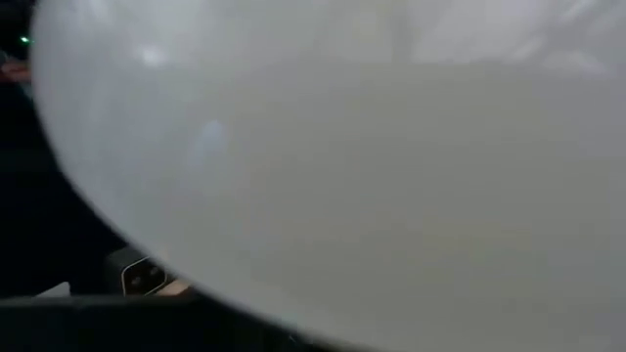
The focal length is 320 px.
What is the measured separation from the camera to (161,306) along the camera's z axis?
3.7 centimetres

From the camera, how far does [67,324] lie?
0.035m

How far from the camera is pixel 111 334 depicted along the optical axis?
0.036 m
